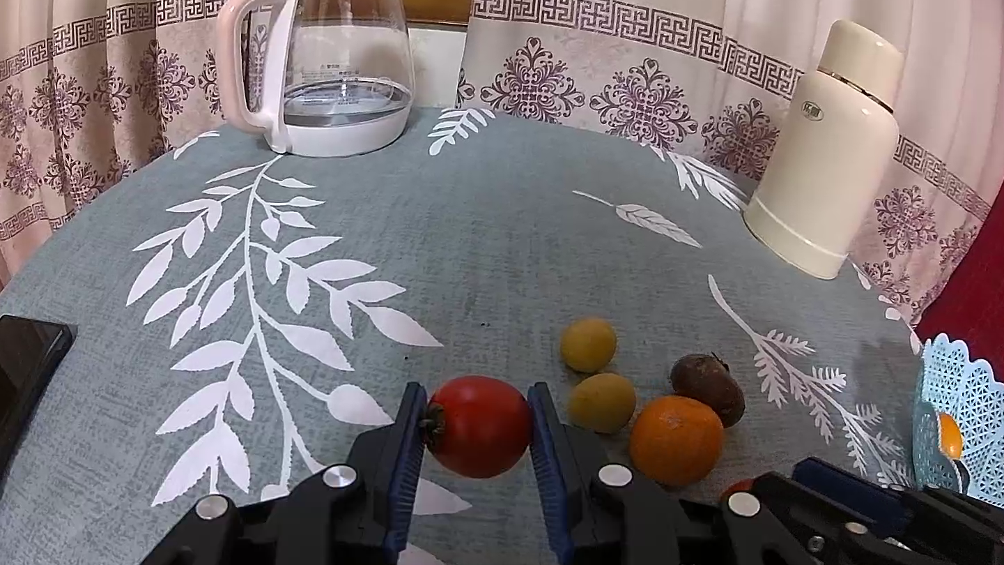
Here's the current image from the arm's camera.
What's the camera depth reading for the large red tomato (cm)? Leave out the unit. 10.4
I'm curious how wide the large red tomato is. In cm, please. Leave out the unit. 2.9
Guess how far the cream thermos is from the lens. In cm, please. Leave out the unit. 26.8
